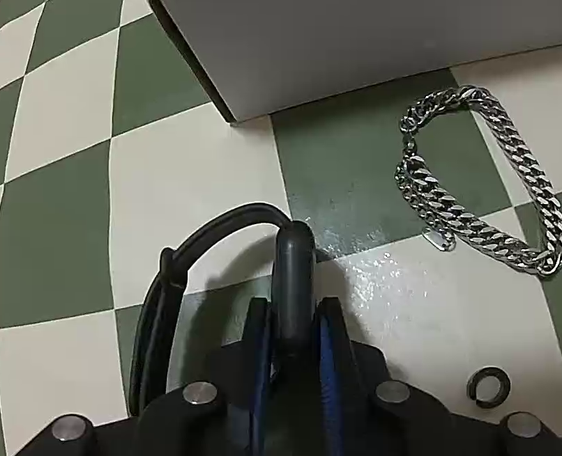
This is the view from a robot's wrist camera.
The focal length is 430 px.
How much farther pixel (237, 179) is than pixel (346, 291) from the camera: 23 mm.
The photo places the cardboard box at (400, 5) at a depth of 122 mm.
A straight line from the cardboard box at (400, 5) to pixel (346, 291) would be 96 mm long.
